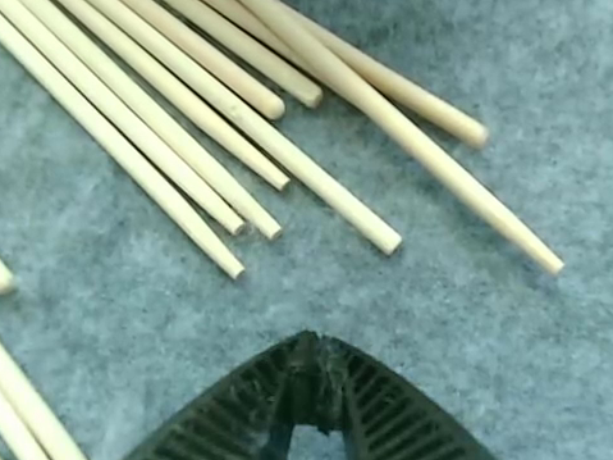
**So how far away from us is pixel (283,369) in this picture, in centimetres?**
11.3 cm

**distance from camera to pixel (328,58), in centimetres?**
14.5 cm

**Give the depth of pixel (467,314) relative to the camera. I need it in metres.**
0.135 m

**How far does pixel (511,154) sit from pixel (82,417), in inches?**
4.9 in

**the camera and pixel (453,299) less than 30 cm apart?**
Yes

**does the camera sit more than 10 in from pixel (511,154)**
No

